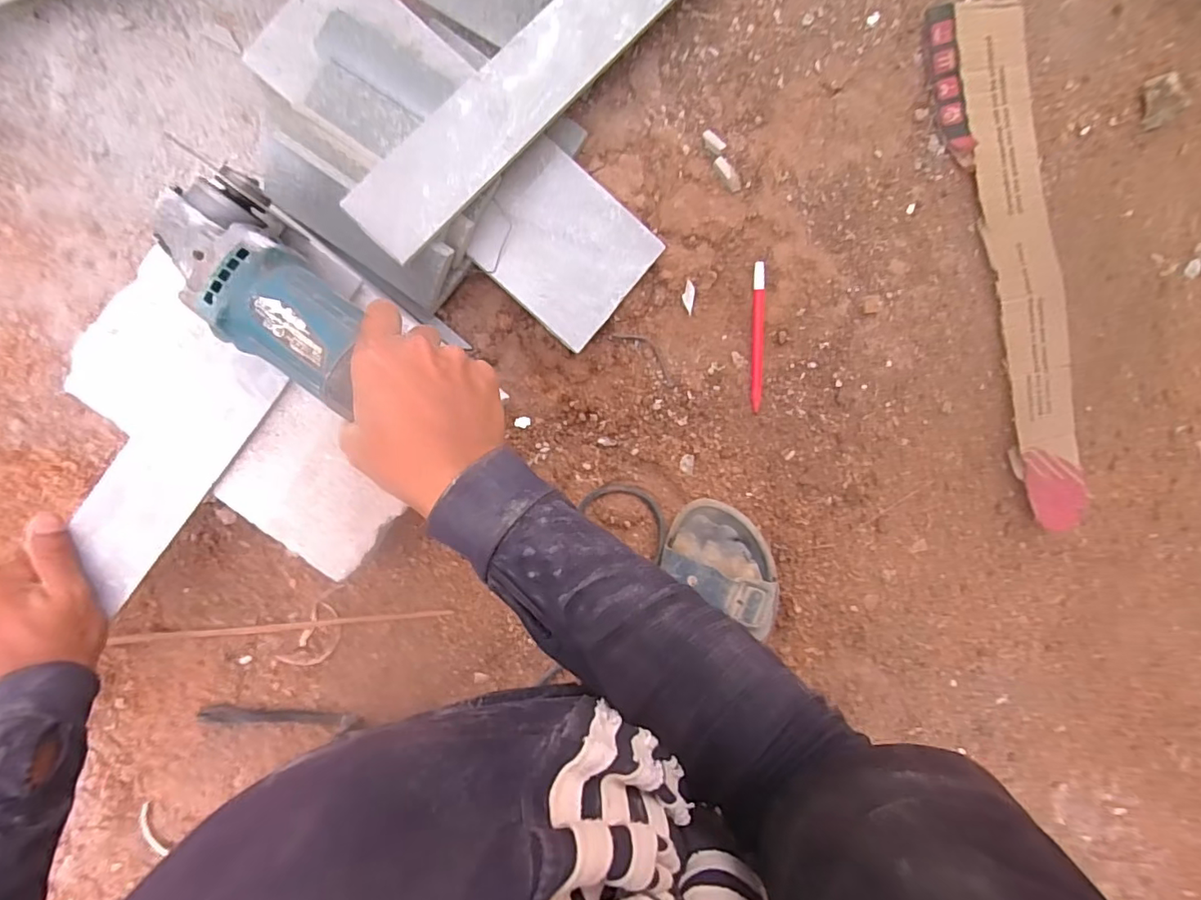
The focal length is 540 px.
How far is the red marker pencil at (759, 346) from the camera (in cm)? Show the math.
Edge pixels: (760, 261), (755, 412)
Physical size across the view ≈ 13.7 cm
Size in the image = sqrt((760 - 755)^2 + (412 - 261)^2) = 151 px
Depth = focal length * physical size / size in the image = 540 * 13.7 / 151 = 49.0 cm
